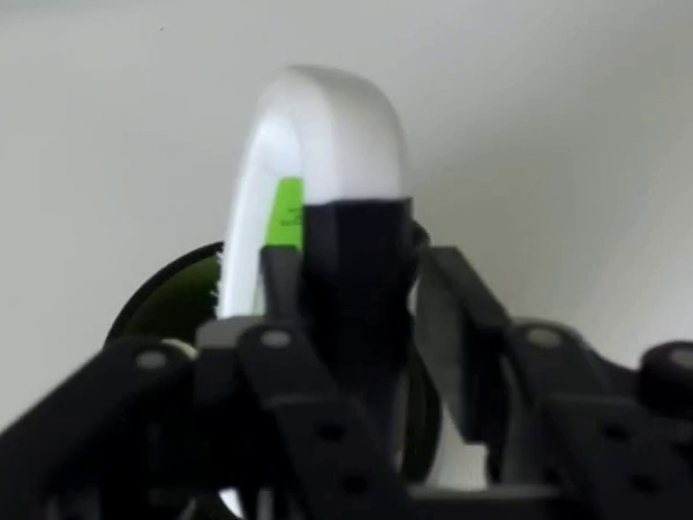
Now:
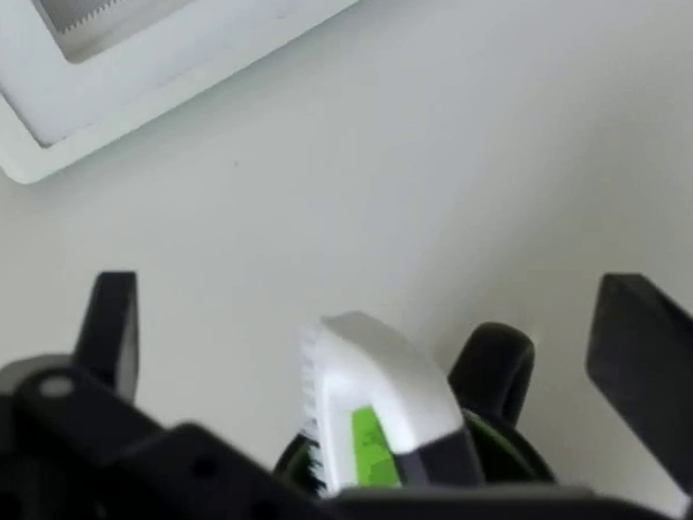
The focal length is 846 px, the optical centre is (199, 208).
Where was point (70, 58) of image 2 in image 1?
out of view
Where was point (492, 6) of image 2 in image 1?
out of view
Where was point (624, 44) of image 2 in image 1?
[574, 16]
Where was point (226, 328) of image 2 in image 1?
[109, 192]
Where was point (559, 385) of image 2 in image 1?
hidden
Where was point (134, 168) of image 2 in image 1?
[52, 11]
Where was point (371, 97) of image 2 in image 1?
[317, 3]
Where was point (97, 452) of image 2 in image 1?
on the gripper
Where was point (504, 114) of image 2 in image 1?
[443, 52]
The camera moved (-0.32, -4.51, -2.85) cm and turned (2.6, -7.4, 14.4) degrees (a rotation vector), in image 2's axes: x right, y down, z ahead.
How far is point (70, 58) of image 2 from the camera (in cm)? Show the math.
In image 1: out of view, so can't triangulate
Depth by eye ≈ 41.3 cm
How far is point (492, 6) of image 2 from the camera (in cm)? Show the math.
In image 1: out of view, so can't triangulate
Depth by eye ≈ 47.0 cm
